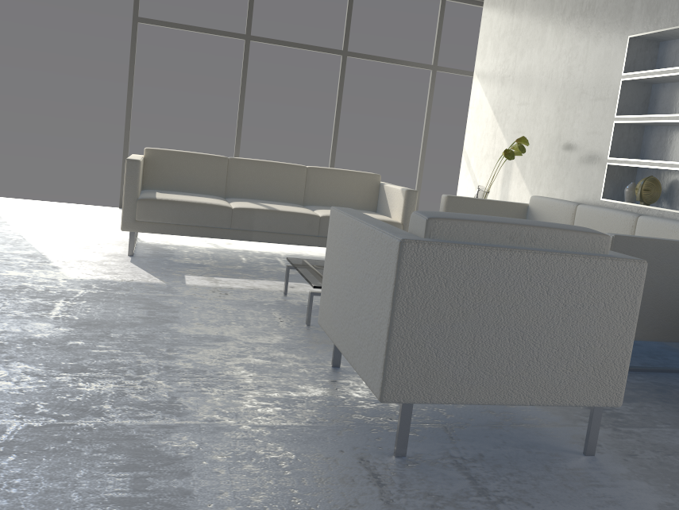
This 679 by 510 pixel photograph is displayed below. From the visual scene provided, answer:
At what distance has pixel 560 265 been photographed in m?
1.90

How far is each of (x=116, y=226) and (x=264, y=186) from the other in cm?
131

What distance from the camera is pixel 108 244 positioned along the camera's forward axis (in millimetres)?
4703

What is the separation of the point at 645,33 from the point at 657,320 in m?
1.92

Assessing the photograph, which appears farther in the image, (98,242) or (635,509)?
(98,242)

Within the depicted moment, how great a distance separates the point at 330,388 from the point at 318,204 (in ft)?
9.61

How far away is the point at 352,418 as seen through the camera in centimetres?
214

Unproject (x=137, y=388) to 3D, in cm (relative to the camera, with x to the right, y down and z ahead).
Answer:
(-62, 41, 218)

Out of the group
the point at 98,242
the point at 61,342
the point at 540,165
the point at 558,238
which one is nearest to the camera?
the point at 558,238

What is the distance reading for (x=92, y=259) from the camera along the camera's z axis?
4.13 metres

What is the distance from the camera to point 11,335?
256cm

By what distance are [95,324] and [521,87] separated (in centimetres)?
384

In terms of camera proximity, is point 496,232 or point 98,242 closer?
point 496,232

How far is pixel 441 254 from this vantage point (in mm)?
1809

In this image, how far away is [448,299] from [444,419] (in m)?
0.56

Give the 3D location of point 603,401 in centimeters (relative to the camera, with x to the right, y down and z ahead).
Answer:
(76, 42, 201)

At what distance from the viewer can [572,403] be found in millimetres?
1983

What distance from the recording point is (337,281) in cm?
236

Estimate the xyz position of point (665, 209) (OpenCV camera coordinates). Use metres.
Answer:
(1.75, -0.25, 3.73)

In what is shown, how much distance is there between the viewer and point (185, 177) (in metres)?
4.93

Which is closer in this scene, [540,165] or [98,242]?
[98,242]

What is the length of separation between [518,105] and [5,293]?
153 inches

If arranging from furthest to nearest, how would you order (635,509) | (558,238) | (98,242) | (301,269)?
1. (98,242)
2. (301,269)
3. (558,238)
4. (635,509)
